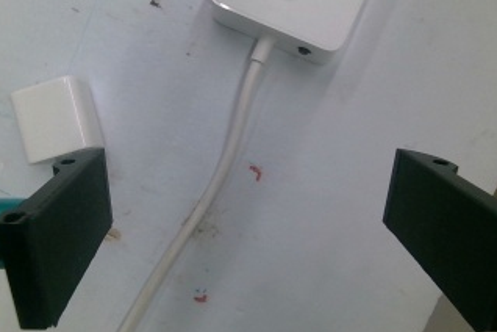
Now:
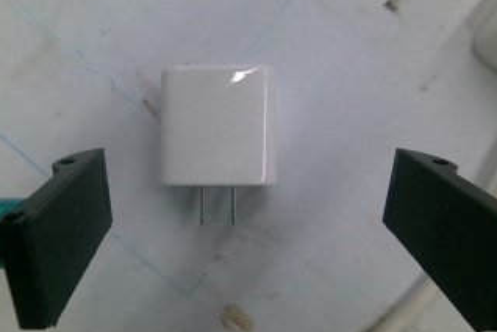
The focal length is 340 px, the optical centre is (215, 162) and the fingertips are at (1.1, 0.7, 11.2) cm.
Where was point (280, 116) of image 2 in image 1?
[102, 99]
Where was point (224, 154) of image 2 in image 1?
[57, 136]
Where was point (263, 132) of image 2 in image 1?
[76, 116]
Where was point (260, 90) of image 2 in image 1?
[66, 91]
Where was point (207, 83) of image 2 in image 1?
[35, 97]
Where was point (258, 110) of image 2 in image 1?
[68, 104]
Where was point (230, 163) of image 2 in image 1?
[62, 141]
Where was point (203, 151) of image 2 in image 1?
[45, 138]
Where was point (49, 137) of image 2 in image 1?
out of view
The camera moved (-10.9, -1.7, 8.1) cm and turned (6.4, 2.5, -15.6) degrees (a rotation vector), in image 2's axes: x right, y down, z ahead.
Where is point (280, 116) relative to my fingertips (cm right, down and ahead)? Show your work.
Match in image 1: (102, 99)
Lens distortion: small
Corrected for the turn = (102, 99) rotated by (-6.4, -2.5, 15.6) degrees = (104, 107)
Shift in x = 104 - 280 = -176 px
Pixels from centre = 104 - 215 = -111 px
Depth = (focal length * move right - pixels from centre * move ahead) / shift = (340 * (-10.9) - (-111) * 8.1) / (-176) = (-3706 - (-899.1)) / (-176) = -2806.9 / (-176) = 15.9 cm
Right of the camera = (x - centre x) * depth / focal length = (280 - 215) * 15.9 / 340 = 3.0 cm
Down from the camera = (y - centre y) * depth / focal length = (116 - 162) * 15.9 / 340 = -2.2 cm
Offset = (right, down, depth) - fingertips = (3.0, -2.2, 15.9) - (1.1, 0.7, 11.2) = (1.9, -2.9, 4.7) cm
Would closing now pinch that exact spot? no
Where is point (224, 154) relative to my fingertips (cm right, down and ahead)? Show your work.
Match in image 1: (57, 136)
Lens distortion: small
Corrected for the turn = (57, 136) rotated by (-6.4, -2.5, 15.6) degrees = (48, 129)
Shift in x = 48 - 224 = -176 px
Pixels from centre = 48 - 215 = -167 px
Depth = (focal length * move right - pixels from centre * move ahead) / shift = (340 * (-10.9) - (-167) * 8.1) / (-176) = (-3706 - (-1352.7)) / (-176) = -2353.3 / (-176) = 13.4 cm
Right of the camera = (x - centre x) * depth / focal length = (224 - 215) * 13.4 / 340 = 0.4 cm
Down from the camera = (y - centre y) * depth / focal length = (154 - 162) * 13.4 / 340 = -0.3 cm
Offset = (right, down, depth) - fingertips = (0.4, -0.3, 13.4) - (1.1, 0.7, 11.2) = (-0.7, -1.0, 2.2) cm
Would closing now pinch that exact spot? no
